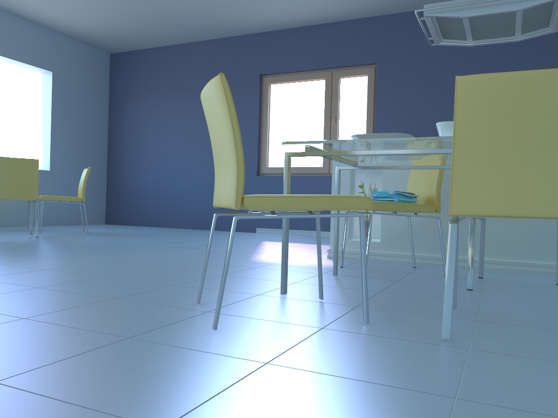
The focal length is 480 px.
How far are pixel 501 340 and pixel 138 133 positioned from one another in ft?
20.6

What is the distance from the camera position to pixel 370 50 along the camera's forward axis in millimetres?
5420

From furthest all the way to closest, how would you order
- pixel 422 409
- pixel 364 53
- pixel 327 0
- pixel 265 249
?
pixel 364 53, pixel 327 0, pixel 265 249, pixel 422 409

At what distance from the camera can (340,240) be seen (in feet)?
10.7

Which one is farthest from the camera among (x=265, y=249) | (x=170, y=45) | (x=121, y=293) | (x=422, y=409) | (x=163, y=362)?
(x=170, y=45)

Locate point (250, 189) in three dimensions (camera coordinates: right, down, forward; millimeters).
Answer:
(-359, -249, 6058)

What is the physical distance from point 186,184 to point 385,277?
446cm

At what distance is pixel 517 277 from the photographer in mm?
2587

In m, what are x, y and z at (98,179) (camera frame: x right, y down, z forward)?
(-2.59, -0.43, 6.95)

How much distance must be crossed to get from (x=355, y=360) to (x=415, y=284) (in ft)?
4.05

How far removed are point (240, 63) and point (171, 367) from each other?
18.3 ft

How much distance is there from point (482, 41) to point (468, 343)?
2826mm

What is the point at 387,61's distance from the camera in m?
5.34

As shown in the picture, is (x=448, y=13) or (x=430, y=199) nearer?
(x=430, y=199)

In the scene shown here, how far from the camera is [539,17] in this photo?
306 centimetres

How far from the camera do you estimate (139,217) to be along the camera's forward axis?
681 centimetres

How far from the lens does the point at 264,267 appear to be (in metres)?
2.68

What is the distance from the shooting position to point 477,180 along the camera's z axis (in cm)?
128

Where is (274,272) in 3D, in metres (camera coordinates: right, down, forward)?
(-0.02, 0.33, 2.50)

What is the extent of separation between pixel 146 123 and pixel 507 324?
607cm

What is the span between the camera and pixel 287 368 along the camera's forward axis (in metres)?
1.02

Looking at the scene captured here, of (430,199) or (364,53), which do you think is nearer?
(430,199)

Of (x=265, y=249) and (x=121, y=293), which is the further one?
(x=265, y=249)
